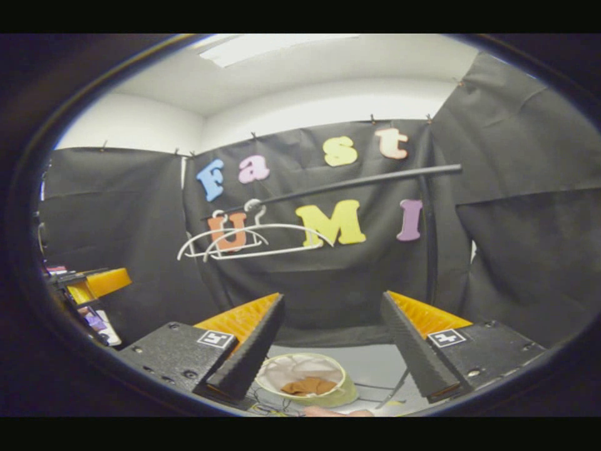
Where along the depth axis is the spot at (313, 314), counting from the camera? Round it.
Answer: 1.24 m
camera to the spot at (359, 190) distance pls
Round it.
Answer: 1.17 m
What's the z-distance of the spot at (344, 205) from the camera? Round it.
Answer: 1.20 m
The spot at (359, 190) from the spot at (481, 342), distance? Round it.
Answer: 1.19 m
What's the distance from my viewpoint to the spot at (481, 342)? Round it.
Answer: 0.05 m
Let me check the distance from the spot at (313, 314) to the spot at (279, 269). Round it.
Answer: 0.41 m
